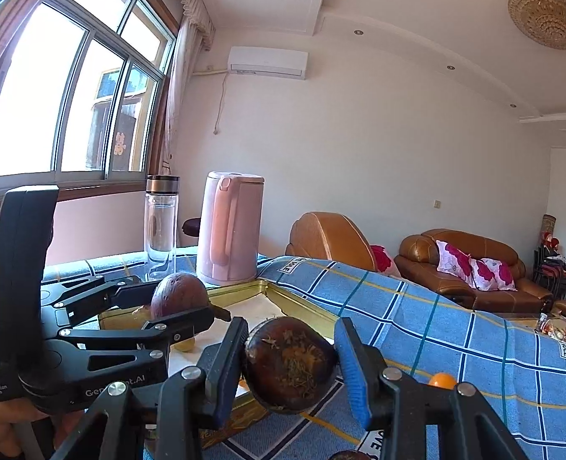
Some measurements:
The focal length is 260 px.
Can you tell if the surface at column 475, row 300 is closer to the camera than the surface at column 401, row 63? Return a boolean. true
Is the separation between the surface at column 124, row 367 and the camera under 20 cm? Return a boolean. true
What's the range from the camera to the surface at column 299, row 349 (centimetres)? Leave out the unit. 9
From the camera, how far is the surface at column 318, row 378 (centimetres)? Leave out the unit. 9
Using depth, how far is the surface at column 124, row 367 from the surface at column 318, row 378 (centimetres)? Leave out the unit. 9
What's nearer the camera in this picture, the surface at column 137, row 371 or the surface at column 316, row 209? surface at column 137, row 371
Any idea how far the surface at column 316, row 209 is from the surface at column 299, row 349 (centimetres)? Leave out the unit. 253
